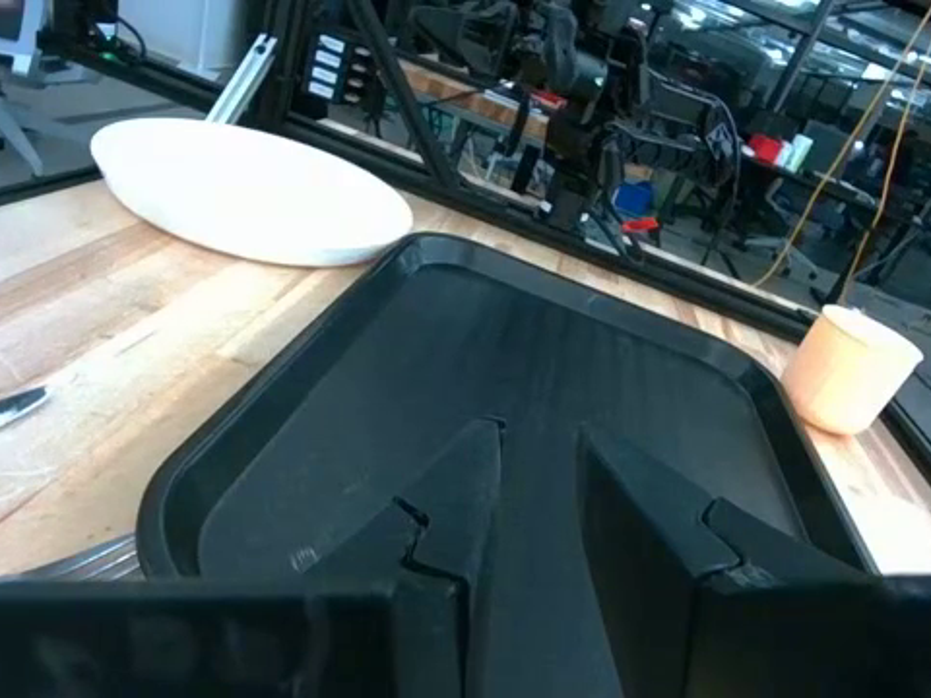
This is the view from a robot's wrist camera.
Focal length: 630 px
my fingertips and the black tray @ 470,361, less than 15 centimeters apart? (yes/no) no
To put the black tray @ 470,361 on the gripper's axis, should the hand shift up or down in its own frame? down
